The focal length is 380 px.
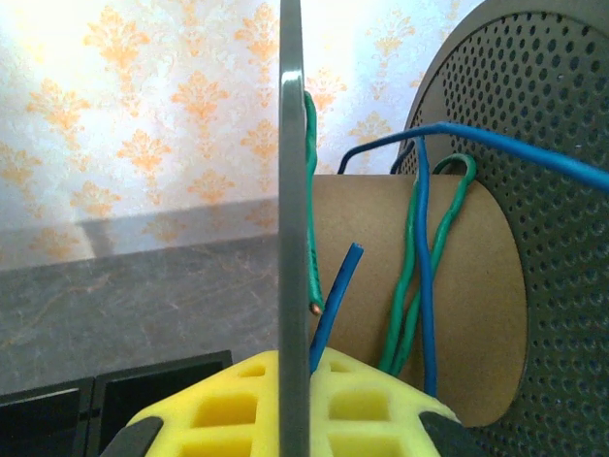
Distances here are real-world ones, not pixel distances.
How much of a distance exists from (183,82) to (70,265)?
305 mm

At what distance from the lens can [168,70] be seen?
390 millimetres

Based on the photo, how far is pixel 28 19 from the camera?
33.0 cm

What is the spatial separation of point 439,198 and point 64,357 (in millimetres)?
454

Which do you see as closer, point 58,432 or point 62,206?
point 58,432

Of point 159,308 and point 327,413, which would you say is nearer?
point 327,413

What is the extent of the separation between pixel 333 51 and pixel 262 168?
0.166 m

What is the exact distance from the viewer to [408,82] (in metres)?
0.472

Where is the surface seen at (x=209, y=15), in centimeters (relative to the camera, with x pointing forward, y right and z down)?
(36.5, -9.2, -20.7)

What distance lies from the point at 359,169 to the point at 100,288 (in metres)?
0.387

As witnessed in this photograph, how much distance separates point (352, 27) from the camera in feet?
1.341

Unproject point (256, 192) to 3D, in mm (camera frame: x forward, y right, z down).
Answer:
(528, -67, -50)

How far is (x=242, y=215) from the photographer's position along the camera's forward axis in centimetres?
54.9

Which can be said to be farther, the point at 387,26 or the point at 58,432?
the point at 387,26

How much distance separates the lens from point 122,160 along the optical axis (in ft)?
1.456

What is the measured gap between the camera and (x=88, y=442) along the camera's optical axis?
0.965 feet

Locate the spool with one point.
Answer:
(560, 190)

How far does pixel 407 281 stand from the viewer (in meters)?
0.132

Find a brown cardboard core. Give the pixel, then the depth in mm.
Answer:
(473,306), 134 mm
